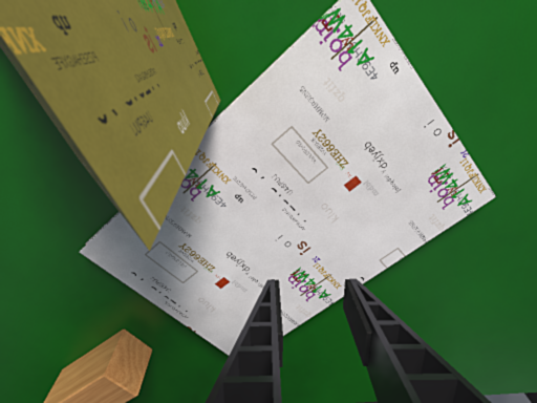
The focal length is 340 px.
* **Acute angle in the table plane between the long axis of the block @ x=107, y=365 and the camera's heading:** 57°
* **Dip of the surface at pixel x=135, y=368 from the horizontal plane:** 90°
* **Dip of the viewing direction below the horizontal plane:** 63°
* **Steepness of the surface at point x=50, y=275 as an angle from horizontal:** 0°
